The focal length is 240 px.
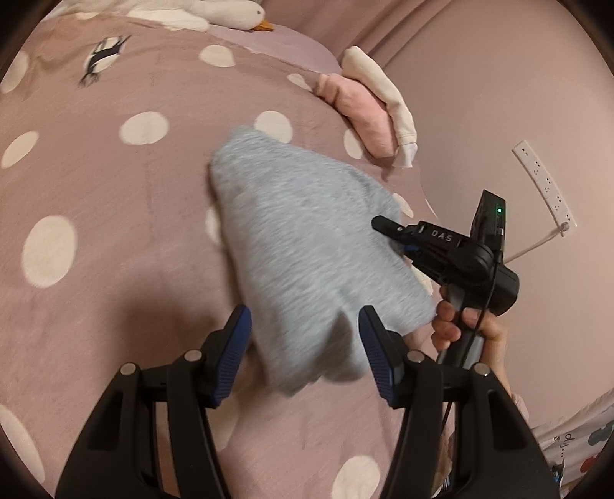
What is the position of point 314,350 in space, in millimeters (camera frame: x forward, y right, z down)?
(139, 4, 60)

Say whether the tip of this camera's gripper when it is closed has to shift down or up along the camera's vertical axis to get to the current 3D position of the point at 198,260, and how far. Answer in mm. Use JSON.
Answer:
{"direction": "up", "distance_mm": 29}

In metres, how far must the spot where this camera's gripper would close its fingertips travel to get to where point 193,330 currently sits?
0.098

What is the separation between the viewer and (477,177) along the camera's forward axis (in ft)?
2.644

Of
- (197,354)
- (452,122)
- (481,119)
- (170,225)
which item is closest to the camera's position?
(197,354)

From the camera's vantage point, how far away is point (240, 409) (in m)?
0.149

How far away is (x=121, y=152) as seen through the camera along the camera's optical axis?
0.604 ft

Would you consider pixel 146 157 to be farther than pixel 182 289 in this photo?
Yes

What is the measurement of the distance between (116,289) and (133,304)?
0.019 meters

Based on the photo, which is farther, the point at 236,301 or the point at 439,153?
the point at 439,153

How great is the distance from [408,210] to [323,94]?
0.998 ft

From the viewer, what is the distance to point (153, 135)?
0.214 meters

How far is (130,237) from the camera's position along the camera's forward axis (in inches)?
6.43

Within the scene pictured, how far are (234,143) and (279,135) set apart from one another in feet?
0.459

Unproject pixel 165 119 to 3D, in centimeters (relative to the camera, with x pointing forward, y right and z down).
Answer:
(22.9, -18.4, -17.3)

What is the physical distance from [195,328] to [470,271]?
0.231 meters

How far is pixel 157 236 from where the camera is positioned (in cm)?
17.9

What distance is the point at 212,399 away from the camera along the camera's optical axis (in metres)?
0.062

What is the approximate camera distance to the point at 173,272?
17.5 centimetres

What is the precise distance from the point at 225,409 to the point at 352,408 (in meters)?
0.127

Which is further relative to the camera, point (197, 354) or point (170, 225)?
point (170, 225)

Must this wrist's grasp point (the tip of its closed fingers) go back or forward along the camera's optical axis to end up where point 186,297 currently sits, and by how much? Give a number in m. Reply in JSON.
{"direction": "forward", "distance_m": 0.042}

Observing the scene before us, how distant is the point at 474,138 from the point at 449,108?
20.3cm

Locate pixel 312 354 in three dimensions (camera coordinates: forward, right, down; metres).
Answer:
(0.138, 0.002, 0.062)

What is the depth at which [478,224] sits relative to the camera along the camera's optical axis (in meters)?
0.192

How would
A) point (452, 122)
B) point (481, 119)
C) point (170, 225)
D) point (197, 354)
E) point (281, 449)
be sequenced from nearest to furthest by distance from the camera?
point (197, 354), point (281, 449), point (170, 225), point (481, 119), point (452, 122)

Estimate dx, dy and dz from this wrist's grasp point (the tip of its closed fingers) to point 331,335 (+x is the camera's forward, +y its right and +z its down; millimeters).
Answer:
(11, 15, 17)
